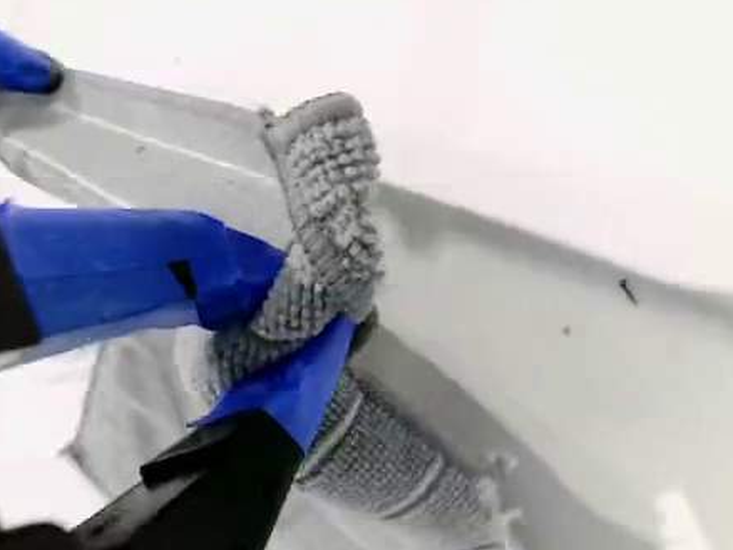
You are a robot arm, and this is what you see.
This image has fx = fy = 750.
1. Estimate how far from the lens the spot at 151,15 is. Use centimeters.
32.2 centimeters.
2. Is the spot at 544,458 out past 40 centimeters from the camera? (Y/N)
N.
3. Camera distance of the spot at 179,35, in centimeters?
31.0 centimeters.
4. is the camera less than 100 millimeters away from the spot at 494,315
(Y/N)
N.
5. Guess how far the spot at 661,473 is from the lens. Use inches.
7.7 inches.
